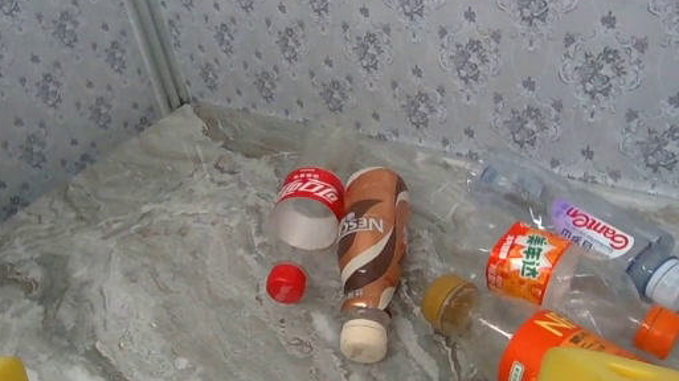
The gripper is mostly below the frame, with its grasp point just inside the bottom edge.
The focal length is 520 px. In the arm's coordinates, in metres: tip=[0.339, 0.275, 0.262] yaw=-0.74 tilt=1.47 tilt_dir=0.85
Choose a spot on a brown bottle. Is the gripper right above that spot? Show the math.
Brown bottle: at (369, 241)
Where the gripper would land: below the image
Offset right in the image ~ 0.037 m
Offset up in the image ~ 0.253 m
Image right, in the arm's axes = (cos(yaw), sin(yaw)) = (cos(-0.74), sin(-0.74)) = (0.738, -0.674)
Image up, in the arm's axes = (-sin(yaw), cos(yaw)) = (0.674, 0.738)
Move = offset right * image right + offset up * image up = 0.037 * (0.738, -0.674) + 0.253 * (0.674, 0.738) = (0.198, 0.162) m
Target = tip + move = (0.339, 0.275) + (0.198, 0.162) = (0.537, 0.437) m
Distance to move = sqrt(0.198**2 + 0.162**2) = 0.256 m
Lined up (within 0.02 m)? 0.256 >= 0.02, so no
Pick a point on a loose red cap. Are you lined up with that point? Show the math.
Loose red cap: at (286, 283)
Where the gripper would land: below the image
Offset right in the image ~ -0.031 m
Offset up in the image ~ 0.236 m
Image right, in the arm's axes = (cos(yaw), sin(yaw)) = (cos(-0.74), sin(-0.74)) = (0.738, -0.674)
Image up, in the arm's axes = (-sin(yaw), cos(yaw)) = (0.674, 0.738)
Move = offset right * image right + offset up * image up = -0.031 * (0.738, -0.674) + 0.236 * (0.674, 0.738) = (0.136, 0.195) m
Target = tip + move = (0.339, 0.275) + (0.136, 0.195) = (0.475, 0.470) m
Distance to move = sqrt(0.136**2 + 0.195**2) = 0.238 m
Lined up (within 0.02 m)? 0.238 >= 0.02, so no
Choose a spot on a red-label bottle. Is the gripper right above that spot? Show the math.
Red-label bottle: at (310, 208)
Where the gripper would land: below the image
Offset right in the image ~ -0.006 m
Offset up in the image ~ 0.310 m
Image right, in the arm's axes = (cos(yaw), sin(yaw)) = (cos(-0.74), sin(-0.74)) = (0.738, -0.674)
Image up, in the arm's axes = (-sin(yaw), cos(yaw)) = (0.674, 0.738)
Move = offset right * image right + offset up * image up = -0.006 * (0.738, -0.674) + 0.310 * (0.674, 0.738) = (0.205, 0.233) m
Target = tip + move = (0.339, 0.275) + (0.205, 0.233) = (0.544, 0.508) m
Distance to move = sqrt(0.205**2 + 0.233**2) = 0.310 m
Lined up (within 0.02 m)? 0.310 >= 0.02, so no
